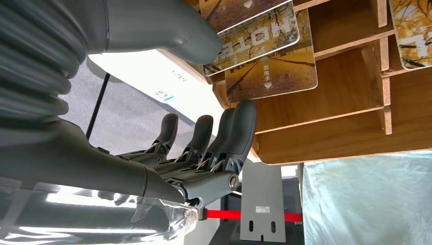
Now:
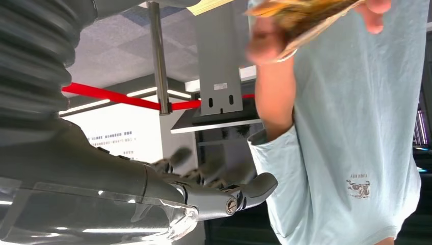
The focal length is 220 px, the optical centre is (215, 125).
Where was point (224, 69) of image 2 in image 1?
[268, 191]
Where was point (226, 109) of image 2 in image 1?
[268, 238]
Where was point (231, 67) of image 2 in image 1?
[275, 190]
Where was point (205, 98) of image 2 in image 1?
[245, 220]
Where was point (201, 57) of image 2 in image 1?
[246, 174]
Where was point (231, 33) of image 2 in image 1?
hidden
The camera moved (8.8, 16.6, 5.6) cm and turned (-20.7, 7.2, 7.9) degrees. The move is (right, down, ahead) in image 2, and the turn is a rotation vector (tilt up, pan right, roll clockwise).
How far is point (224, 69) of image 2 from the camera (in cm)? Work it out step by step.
Match in image 1: (268, 191)
Lens distortion: small
Without the rotation = (268, 191) rotated by (20.7, -7.2, -7.9) degrees = (241, 104)
Disparity in y = 104 - 69 = 35 px
Pixels from centre = 104 - 125 = -21 px
Depth = (focal length * move down - pixels from centre * move ahead) / disparity = (220 * 16.6 - (-21) * 5.6) / 35 = (3652 - (-117.6)) / 35 = 3769.6 / 35 = 107.7 cm
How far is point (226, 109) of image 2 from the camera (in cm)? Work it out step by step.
Match in image 1: (268, 238)
Lens distortion: small
Without the rotation = (268, 238) rotated by (20.7, -7.2, -7.9) degrees = (244, 143)
Disparity in y = 143 - 109 = 34 px
Pixels from centre = 143 - 125 = 18 px
Depth = (focal length * move down - pixels from centre * move ahead) / disparity = (220 * 16.6 - 18 * 5.6) / 34 = (3652 - 100.8) / 34 = 3551.2 / 34 = 104.4 cm
